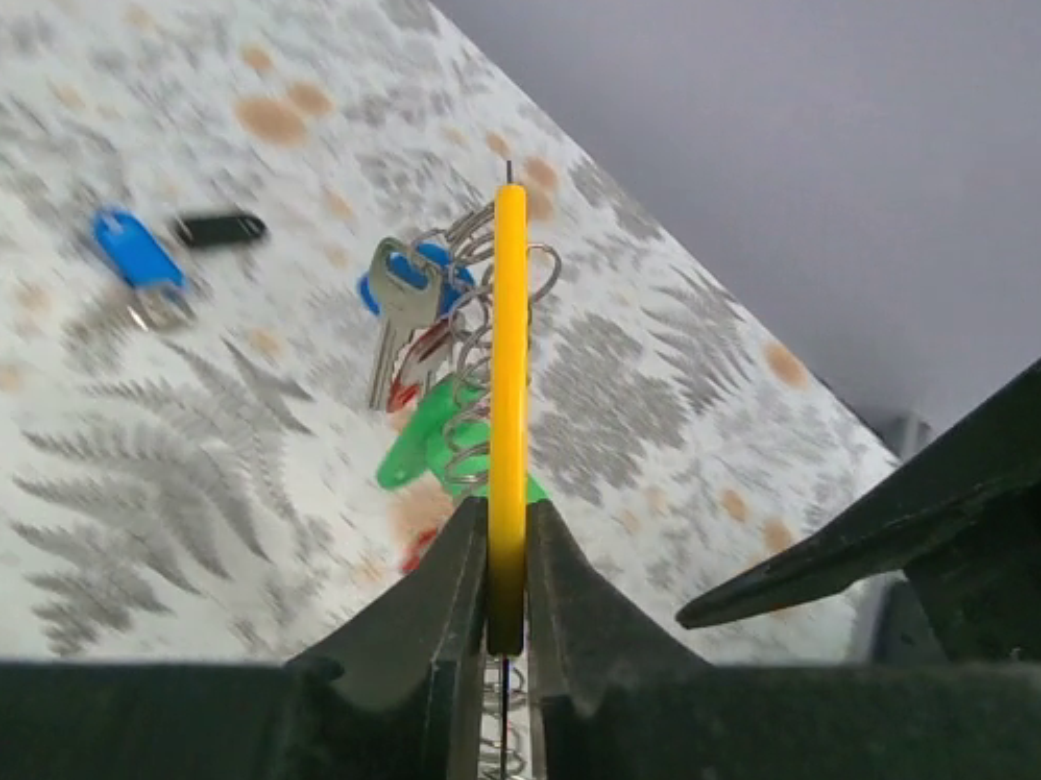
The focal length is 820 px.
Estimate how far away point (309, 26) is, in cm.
54.0
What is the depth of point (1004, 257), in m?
0.607
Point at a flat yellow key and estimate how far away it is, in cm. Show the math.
Location: (510, 359)
Opposite edges: (506, 655), (513, 184)
Size in pixels = √((513 − 506)² + (655 − 184)²) = 471 px
True size ≈ 7.4 cm
Distance from the camera = focal length × true size ÷ size in pixels = 820 × 7.4 ÷ 471 = 12.9 cm
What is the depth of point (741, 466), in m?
0.533
